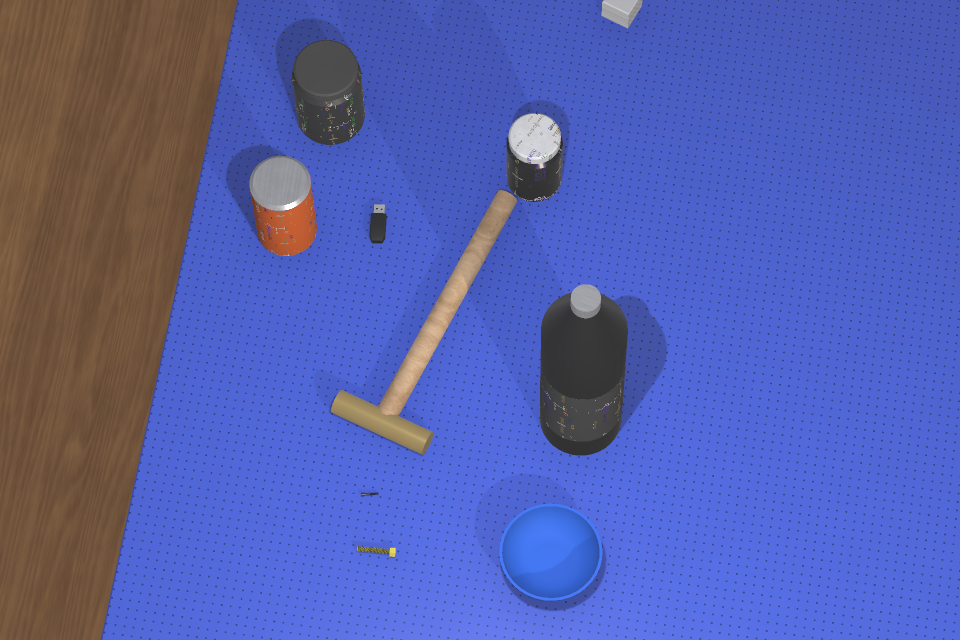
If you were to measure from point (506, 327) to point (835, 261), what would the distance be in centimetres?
37.0

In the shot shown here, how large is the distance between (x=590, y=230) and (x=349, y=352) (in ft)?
0.989

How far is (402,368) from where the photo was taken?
11.581ft

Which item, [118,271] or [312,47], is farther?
[118,271]

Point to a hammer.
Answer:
(427,341)

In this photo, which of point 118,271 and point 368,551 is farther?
point 118,271

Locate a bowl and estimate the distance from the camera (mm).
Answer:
(550, 552), 3463 mm

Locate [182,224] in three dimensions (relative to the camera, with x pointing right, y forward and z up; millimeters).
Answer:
(-414, 4559, 133)

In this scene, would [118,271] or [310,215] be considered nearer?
[310,215]

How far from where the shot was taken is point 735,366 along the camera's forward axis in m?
3.552

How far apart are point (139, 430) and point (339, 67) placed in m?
1.006

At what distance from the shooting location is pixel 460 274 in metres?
3.572

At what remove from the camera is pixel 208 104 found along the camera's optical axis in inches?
182.49

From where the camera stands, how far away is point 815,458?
11.507 ft

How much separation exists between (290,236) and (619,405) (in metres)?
0.413

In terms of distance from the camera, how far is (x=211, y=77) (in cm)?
465.3

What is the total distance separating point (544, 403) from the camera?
344.3cm

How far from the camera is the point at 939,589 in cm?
344.5

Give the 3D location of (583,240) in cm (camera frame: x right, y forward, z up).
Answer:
(11.4, 361.6, 8.8)
